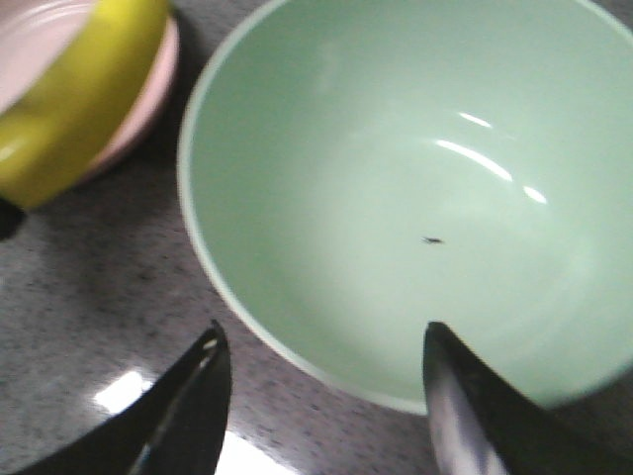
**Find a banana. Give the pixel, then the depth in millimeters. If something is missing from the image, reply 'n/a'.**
(79, 99), 194 millimetres

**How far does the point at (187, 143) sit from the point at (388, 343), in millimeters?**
128

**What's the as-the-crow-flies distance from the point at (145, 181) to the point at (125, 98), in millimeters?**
124

